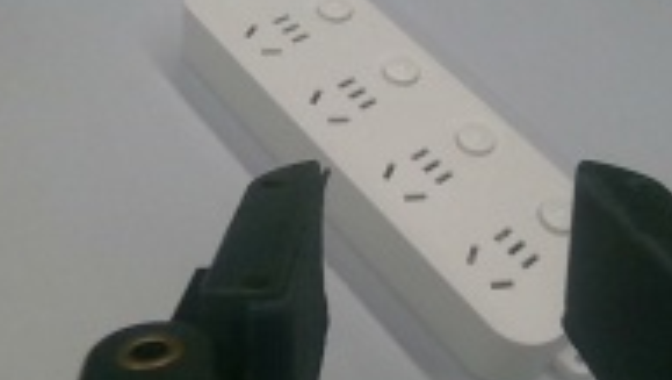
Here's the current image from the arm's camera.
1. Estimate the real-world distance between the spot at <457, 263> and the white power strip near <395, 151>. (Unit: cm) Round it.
5
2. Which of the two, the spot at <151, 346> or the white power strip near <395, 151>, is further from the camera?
white power strip near <395, 151>
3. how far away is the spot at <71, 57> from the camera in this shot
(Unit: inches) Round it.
13
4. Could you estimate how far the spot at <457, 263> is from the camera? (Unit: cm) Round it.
24
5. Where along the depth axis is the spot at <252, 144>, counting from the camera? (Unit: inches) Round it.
12
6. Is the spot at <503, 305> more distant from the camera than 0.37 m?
No
